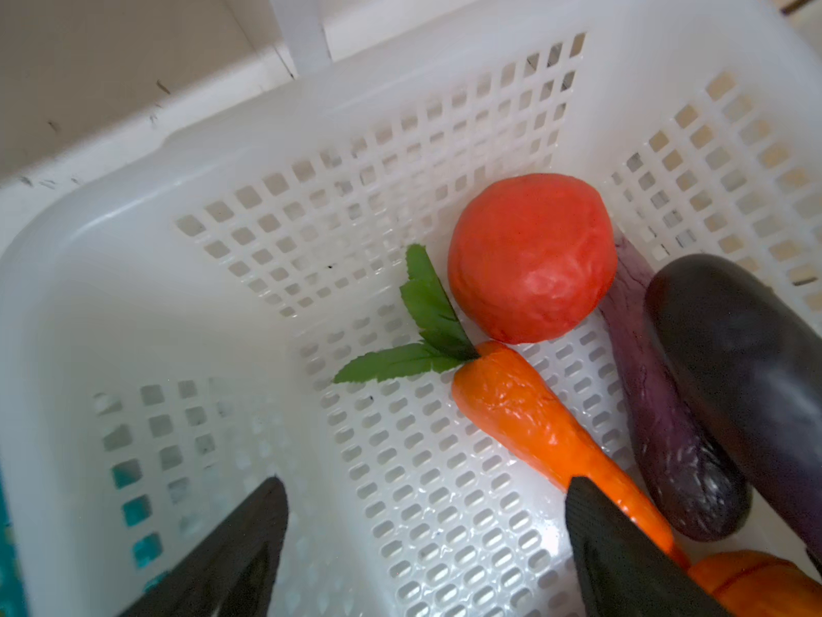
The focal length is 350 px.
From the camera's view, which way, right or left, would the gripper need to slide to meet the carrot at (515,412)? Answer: right
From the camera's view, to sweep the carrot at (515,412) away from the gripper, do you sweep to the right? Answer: yes
